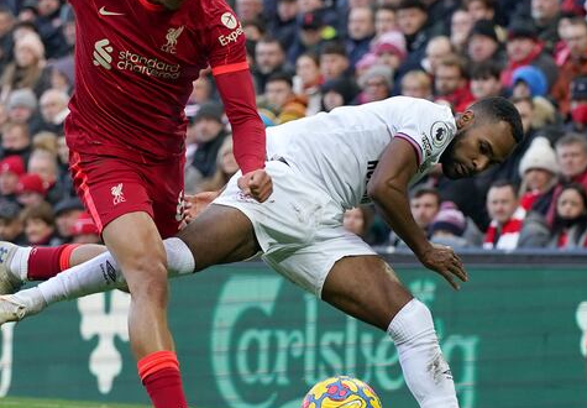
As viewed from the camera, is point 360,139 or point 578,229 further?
point 578,229

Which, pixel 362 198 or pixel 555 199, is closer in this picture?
pixel 362 198

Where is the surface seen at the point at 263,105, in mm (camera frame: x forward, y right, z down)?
(15799, -267, -885)

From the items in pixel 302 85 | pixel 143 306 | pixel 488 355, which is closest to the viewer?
pixel 143 306

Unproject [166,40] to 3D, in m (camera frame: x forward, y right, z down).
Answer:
(7.81, -0.57, -0.73)

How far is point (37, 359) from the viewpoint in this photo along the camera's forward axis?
14567 mm

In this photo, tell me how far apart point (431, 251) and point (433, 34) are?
8.58 metres

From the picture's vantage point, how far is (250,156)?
24.9 feet

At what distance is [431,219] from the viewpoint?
45.2 ft

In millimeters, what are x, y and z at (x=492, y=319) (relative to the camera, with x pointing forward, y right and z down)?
(12541, 1414, 820)

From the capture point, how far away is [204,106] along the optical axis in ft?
52.4

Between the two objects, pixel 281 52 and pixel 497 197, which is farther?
pixel 281 52

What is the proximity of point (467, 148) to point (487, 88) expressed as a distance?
6364mm

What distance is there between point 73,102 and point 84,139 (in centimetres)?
25

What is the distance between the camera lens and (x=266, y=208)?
8000 millimetres

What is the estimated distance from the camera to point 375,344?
12.9 m

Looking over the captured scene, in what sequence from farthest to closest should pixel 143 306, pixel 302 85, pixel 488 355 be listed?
pixel 302 85, pixel 488 355, pixel 143 306

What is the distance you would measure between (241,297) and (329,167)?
546cm

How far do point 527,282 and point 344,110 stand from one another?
14.4 ft

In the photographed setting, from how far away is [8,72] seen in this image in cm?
1949

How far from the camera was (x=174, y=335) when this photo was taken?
13865mm

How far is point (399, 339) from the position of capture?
7925mm

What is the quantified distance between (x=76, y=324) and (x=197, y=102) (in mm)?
3460
